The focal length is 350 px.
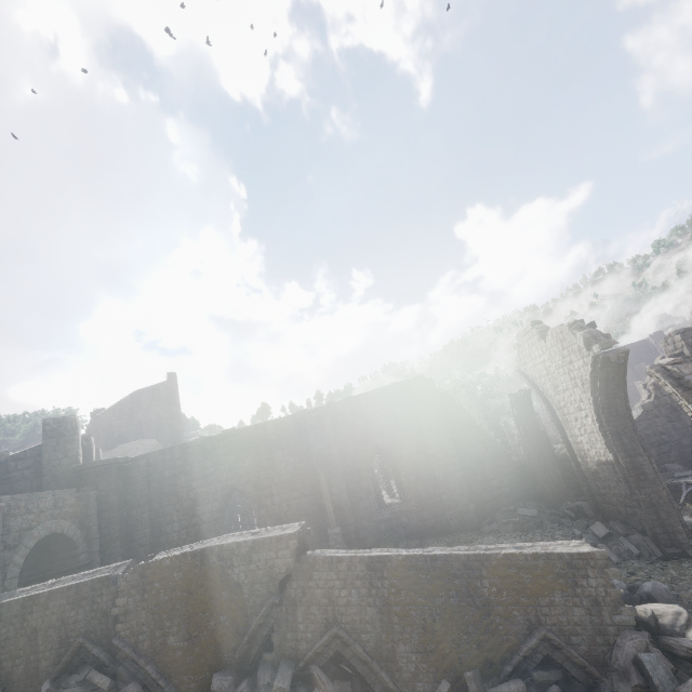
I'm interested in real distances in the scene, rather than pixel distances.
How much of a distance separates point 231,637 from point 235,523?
20.3m

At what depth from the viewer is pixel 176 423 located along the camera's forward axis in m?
49.3

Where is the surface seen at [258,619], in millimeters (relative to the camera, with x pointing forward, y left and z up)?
(7289, 1834, -5752)

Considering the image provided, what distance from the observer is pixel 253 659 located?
726cm

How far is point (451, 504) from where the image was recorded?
16.1 meters

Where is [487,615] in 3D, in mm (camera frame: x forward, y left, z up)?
(6844, -2791, -5336)

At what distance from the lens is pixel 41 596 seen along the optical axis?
8.63m

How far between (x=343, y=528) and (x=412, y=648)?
965 centimetres

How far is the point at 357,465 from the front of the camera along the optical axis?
17.2 meters

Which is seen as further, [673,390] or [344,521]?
[344,521]

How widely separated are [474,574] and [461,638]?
3.82 feet

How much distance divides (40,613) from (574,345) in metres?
16.6

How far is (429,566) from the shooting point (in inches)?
284

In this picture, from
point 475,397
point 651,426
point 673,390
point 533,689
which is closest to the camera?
point 533,689

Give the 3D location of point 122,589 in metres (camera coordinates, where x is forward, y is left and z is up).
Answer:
(8.06, 5.20, -5.68)

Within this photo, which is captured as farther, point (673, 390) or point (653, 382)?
point (653, 382)

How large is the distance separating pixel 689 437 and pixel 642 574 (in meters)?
11.8

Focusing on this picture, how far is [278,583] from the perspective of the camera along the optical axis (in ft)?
24.6

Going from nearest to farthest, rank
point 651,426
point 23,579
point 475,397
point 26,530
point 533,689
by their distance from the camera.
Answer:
point 533,689
point 26,530
point 23,579
point 651,426
point 475,397

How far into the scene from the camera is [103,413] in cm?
4528

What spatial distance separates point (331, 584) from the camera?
24.2 feet

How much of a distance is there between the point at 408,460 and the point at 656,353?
65.0 m

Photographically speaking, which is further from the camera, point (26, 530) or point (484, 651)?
point (26, 530)
